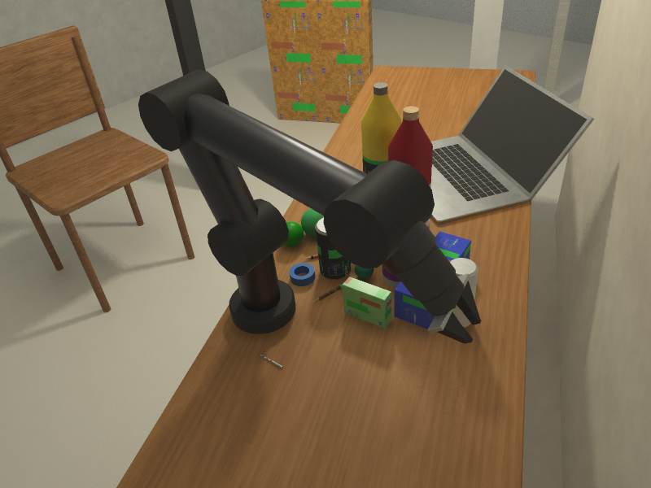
Need depth of the ball at (294, 234) from the camera. Report lengths in feet. Round it. Answer in JSON.
=> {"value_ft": 4}
is the box at (367, 302) further away than 8ft from cam
Answer in JSON.
=> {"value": false}
How far is it from the box at (367, 302) over to the laptop at (503, 149), in feet? Round it. Answer in JSON.
=> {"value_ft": 2}
nearer the camera? the laptop at (503, 149) or pixel (0, 135)
Answer in JSON.
=> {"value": "laptop at (503, 149)"}
Checking: how far is pixel (552, 105) from my camera right now, in feet? Round it. Answer in JSON.
=> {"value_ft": 4}
Find the real distance, not the image one, between pixel (542, 201) and the ball at (294, 234). Report lengths in feet. Round it. Answer in JSON.
=> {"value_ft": 5}
